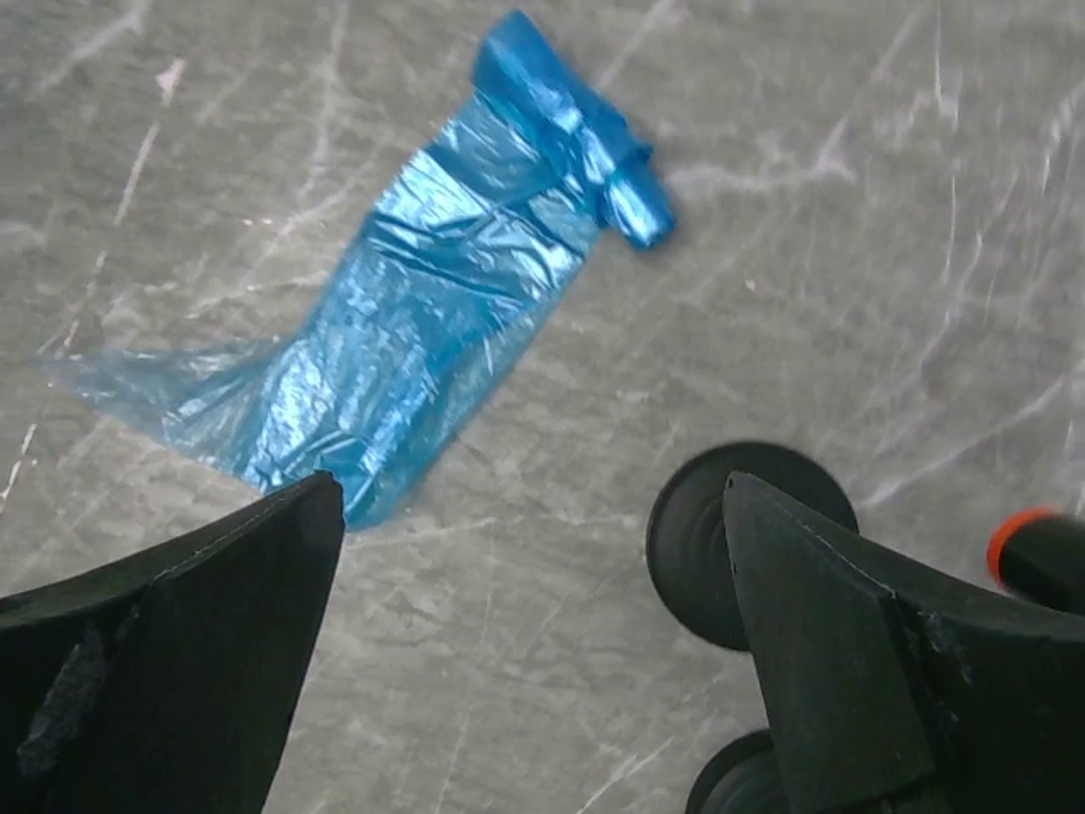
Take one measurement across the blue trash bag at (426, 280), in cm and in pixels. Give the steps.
Physical size ≈ 28.6 cm
Edge pixels: (194, 457), (628, 129)
Size in pixels = √((628 − 194)² + (457 − 129)²) = 544 px
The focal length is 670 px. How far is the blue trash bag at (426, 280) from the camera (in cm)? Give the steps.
Depth = focal length × physical size ÷ size in pixels = 670 × 28.6 ÷ 544 = 35.2 cm
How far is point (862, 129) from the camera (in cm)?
35.1
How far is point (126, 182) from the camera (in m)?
0.362
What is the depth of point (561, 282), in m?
0.355
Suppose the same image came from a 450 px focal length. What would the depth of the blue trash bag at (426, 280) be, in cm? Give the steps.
Depth = focal length × physical size ÷ size in pixels = 450 × 28.6 ÷ 544 = 23.7 cm
